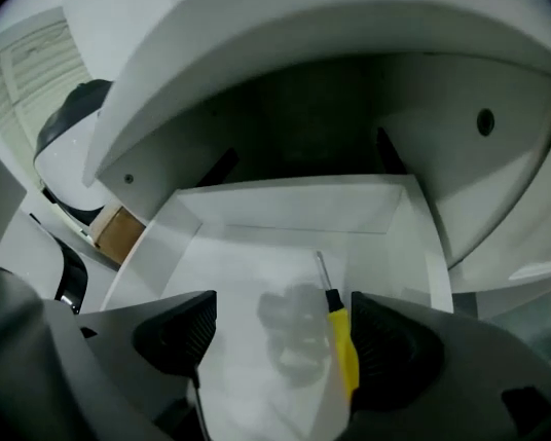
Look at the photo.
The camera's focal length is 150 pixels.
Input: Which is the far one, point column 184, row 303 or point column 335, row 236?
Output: point column 335, row 236
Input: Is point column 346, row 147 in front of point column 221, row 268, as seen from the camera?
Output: no
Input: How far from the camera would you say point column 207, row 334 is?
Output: 2.8 inches
